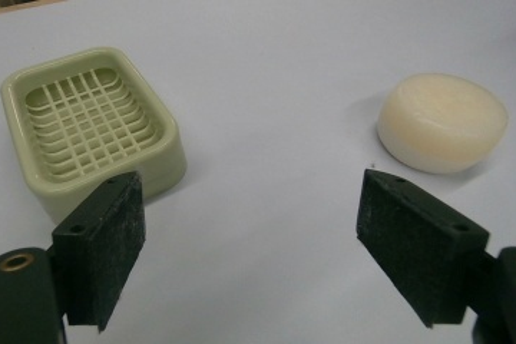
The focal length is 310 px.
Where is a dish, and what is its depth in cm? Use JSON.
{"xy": [92, 129], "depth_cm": 19.9}
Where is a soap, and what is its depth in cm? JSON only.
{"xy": [440, 121], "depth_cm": 17.6}
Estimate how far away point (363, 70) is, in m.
0.265
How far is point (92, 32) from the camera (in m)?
0.308
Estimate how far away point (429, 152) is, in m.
0.179
